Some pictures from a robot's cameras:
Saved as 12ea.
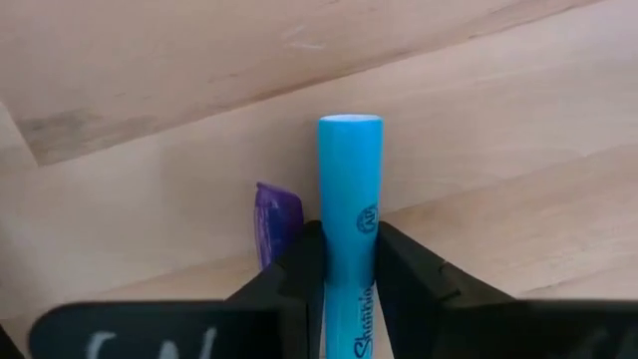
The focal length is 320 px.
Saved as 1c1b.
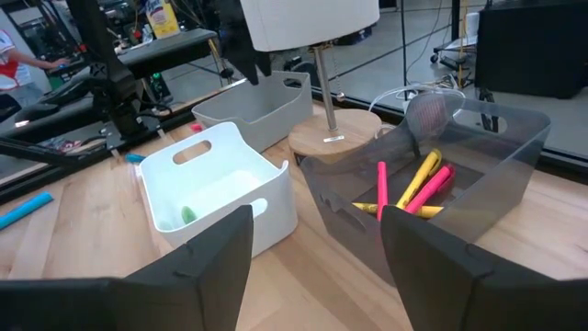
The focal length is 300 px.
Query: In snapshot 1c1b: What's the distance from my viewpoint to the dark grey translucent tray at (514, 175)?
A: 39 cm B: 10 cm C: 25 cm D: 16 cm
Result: C
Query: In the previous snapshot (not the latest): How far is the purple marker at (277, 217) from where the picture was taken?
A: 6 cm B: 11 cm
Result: B
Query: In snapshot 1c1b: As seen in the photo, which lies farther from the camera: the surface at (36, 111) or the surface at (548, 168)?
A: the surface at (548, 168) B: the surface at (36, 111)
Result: B
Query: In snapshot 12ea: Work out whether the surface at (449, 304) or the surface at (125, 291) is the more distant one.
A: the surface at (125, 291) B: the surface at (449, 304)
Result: A
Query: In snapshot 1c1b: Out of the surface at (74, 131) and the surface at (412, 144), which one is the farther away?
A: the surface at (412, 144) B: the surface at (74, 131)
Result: B
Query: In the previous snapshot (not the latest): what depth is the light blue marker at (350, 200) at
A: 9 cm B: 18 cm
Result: A
